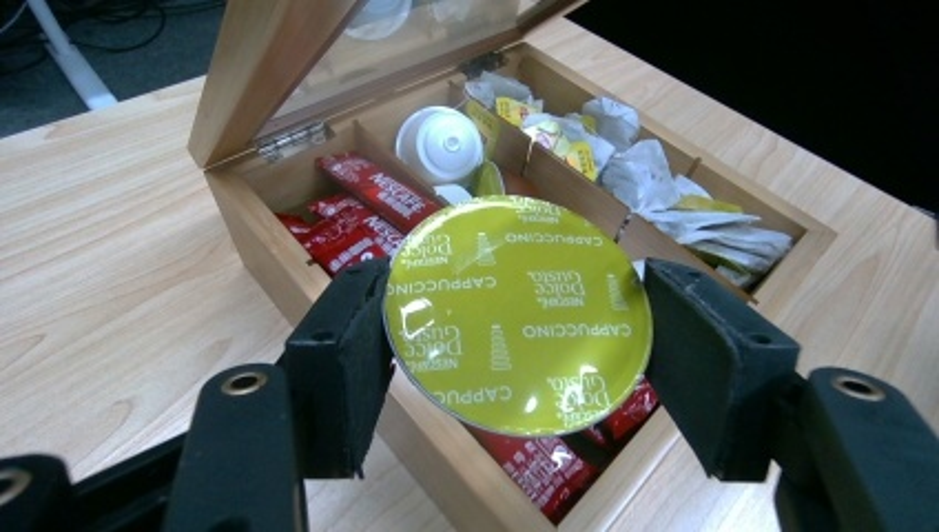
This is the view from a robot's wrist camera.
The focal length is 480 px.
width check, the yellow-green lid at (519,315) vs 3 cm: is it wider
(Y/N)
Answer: Y
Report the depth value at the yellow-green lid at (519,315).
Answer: About 0.081 m from the camera.
